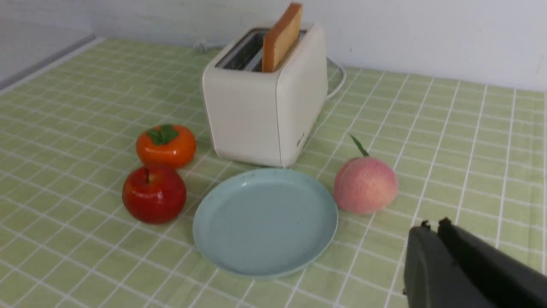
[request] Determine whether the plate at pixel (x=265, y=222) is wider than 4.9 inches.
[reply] yes
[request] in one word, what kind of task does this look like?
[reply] sorting
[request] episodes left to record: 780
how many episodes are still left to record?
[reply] 780 episodes
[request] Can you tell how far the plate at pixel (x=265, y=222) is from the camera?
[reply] 20.6 inches or so.
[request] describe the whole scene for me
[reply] a round pale blue-green plate sits on a green surface with a grid of light lines. around it are a red apple, an orange-red fruit or veg with a green top, and a pinkish peach-like fruit with a green leaf. behind the plate is a white toaster with a slice of bread sticking out, and part of a dark gripper shows at the lower right.
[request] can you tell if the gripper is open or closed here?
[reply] looks closed
